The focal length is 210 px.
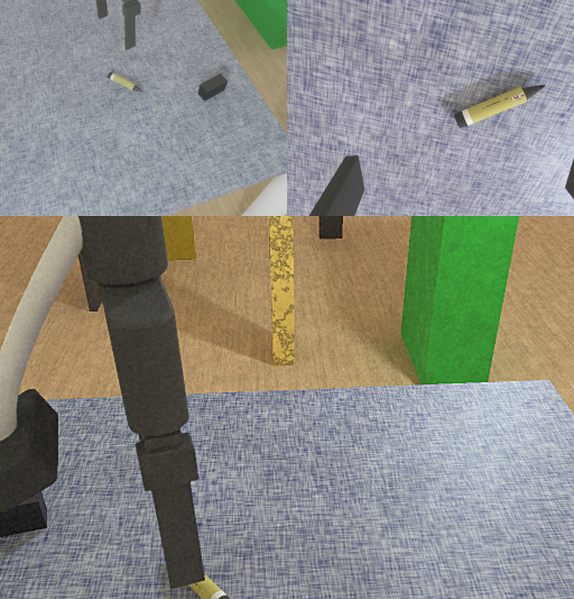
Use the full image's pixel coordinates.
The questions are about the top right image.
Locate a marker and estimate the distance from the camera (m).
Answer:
(496, 105), 0.197 m

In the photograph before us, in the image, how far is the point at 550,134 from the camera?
0.225 metres

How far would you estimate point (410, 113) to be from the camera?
218mm

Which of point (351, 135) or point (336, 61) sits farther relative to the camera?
point (351, 135)

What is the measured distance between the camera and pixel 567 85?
7.97 inches

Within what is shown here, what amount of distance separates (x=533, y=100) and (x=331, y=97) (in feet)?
0.651

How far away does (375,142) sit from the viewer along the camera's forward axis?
233 mm

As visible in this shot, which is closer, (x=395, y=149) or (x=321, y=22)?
(x=321, y=22)

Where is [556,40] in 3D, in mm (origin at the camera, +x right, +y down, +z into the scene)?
(109, -58, 186)

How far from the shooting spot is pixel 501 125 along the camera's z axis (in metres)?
0.221

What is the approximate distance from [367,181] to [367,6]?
0.190 metres

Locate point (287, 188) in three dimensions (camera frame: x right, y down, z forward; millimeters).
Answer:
(-176, 99, 264)

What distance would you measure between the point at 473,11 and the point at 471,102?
0.082 meters

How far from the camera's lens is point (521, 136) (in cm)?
22.6

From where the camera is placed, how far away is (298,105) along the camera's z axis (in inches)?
8.54

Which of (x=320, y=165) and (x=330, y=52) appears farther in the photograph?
(x=320, y=165)

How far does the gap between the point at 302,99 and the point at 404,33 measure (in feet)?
0.404

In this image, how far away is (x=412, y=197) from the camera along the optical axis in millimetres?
266
